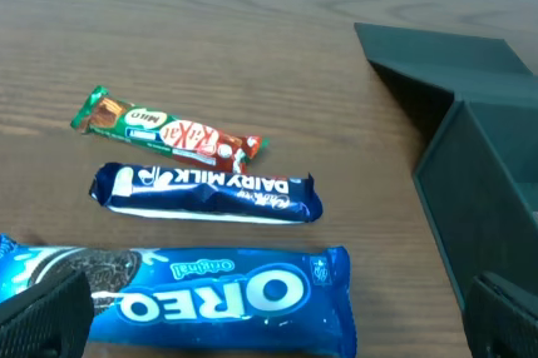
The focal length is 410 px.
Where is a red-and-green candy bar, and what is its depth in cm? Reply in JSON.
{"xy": [187, 140], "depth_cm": 28.3}
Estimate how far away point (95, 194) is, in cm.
24.2
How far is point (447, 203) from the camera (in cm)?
27.1
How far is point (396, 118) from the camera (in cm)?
37.1
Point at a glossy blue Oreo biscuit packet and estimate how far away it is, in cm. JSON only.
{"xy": [210, 298], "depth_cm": 18.4}
